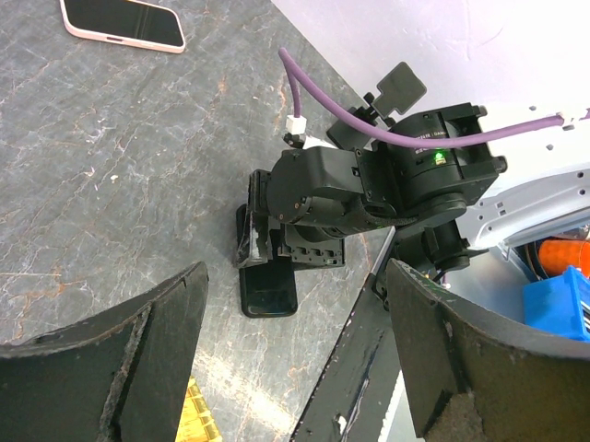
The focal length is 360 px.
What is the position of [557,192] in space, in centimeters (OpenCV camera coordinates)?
(28.6, -3.3, 39.8)

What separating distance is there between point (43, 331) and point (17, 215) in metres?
0.12

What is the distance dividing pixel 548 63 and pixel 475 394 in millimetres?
730

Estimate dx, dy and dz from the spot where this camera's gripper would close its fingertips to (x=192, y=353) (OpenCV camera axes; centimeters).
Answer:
(-3.7, 2.8, -2.1)

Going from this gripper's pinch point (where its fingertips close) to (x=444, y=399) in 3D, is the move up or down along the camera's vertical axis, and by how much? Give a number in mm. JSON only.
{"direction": "down", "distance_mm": 25}

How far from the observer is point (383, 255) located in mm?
615

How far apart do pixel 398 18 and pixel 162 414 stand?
750 mm

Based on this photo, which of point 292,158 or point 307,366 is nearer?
point 292,158

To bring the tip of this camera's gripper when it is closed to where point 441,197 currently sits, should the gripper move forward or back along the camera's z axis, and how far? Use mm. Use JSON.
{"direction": "forward", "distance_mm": 117}

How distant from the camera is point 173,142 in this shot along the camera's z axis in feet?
1.55

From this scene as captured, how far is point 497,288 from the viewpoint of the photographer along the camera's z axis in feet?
2.49

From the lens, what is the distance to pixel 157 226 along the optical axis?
42.0cm

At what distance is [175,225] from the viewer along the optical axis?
43.3cm

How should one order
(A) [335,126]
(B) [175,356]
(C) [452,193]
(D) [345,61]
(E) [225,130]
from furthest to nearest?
(D) [345,61] > (A) [335,126] > (E) [225,130] > (C) [452,193] > (B) [175,356]

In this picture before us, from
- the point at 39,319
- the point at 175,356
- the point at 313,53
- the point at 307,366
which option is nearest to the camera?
the point at 175,356

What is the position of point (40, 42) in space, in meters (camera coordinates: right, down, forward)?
(-0.307, -0.212, 0.422)

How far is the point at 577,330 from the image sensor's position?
2.161 ft

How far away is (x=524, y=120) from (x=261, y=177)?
0.24 meters

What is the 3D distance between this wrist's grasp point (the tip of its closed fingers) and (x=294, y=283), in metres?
0.34

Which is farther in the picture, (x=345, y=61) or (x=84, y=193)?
(x=345, y=61)

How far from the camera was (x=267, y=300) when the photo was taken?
451mm

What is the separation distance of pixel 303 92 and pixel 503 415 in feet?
2.14

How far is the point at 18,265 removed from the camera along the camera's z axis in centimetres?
33.5

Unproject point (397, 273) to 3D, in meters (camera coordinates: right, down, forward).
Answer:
(0.035, 0.019, 0.130)

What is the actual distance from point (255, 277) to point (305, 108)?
0.34 metres

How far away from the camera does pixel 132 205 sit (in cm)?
41.3

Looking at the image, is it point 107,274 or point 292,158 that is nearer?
point 292,158
